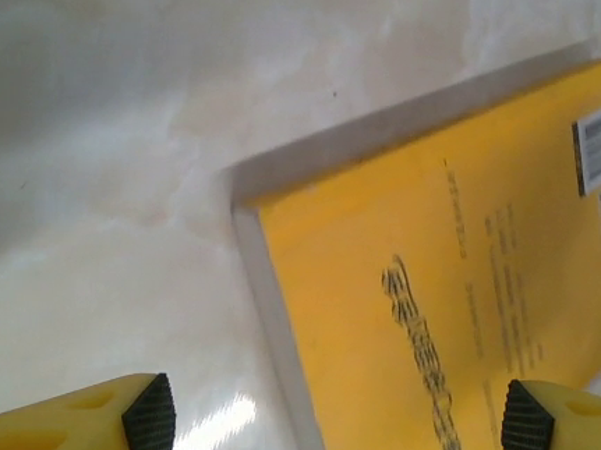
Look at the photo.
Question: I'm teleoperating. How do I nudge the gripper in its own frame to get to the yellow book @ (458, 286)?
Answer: Right 4.1 cm, then down 3.7 cm, then forward 9.0 cm

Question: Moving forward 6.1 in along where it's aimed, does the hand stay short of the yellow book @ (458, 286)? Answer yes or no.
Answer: No

